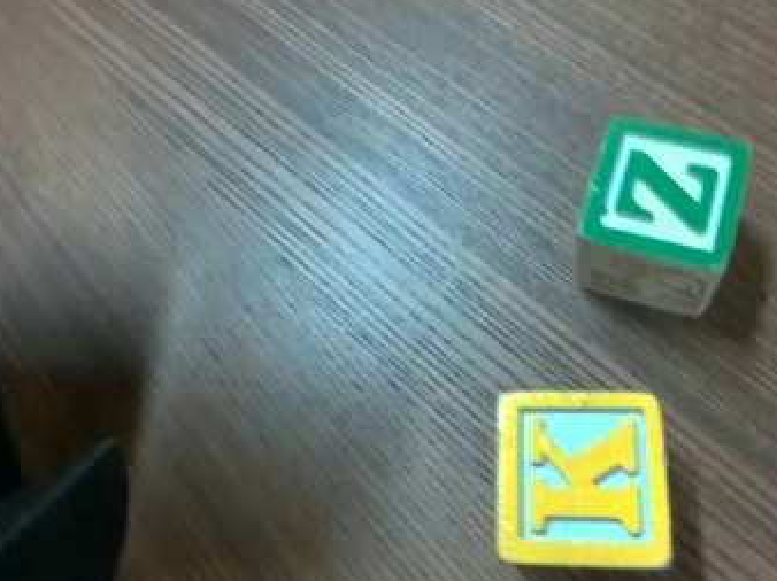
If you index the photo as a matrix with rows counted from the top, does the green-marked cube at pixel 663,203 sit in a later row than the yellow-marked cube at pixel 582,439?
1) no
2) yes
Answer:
1
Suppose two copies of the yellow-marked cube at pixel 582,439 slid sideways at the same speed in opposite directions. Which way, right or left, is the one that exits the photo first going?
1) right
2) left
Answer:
1
